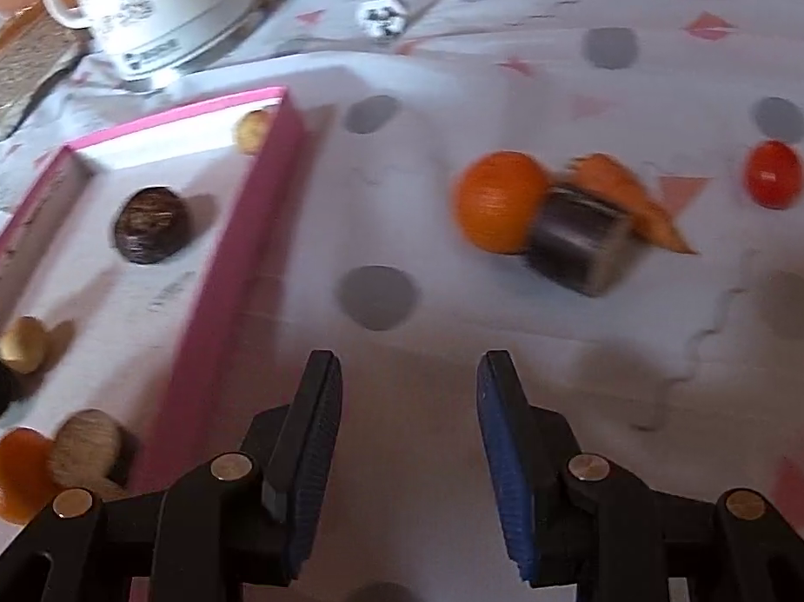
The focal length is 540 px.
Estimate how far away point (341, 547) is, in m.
0.14
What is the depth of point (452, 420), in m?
0.16
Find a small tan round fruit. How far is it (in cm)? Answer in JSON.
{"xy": [21, 347], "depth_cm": 19.6}
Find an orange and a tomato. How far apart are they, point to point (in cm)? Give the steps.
Orange: at (499, 194), depth: about 18.6 cm
Tomato: at (774, 175), depth: about 18.0 cm
Difference across the image: about 11.8 cm
Depth difference = 18.6 - 18.0 = 0.6 cm
Straight-line distance = sqrt(difference across the image^2 + depth difference^2) = sqrt(11.8^2 + 0.6^2) = 11.8 cm
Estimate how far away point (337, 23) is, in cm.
38.6
